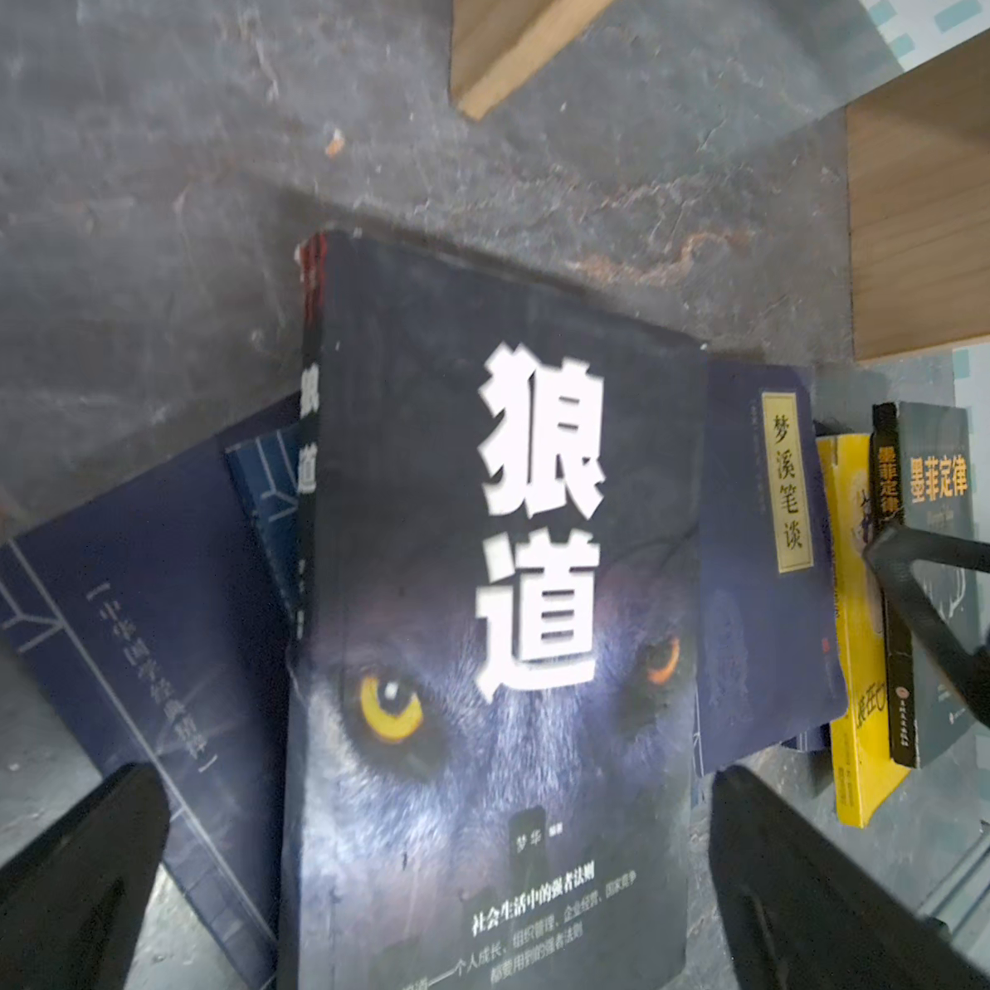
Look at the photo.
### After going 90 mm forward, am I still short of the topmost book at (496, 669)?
no

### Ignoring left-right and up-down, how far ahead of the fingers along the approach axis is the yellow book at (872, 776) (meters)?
0.158 m

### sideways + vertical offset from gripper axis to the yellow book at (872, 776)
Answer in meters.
right by 0.265 m; down by 0.208 m

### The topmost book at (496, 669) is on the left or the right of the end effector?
right

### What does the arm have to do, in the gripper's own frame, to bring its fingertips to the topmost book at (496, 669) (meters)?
right by 0.020 m; down by 0.026 m; forward by 0.056 m

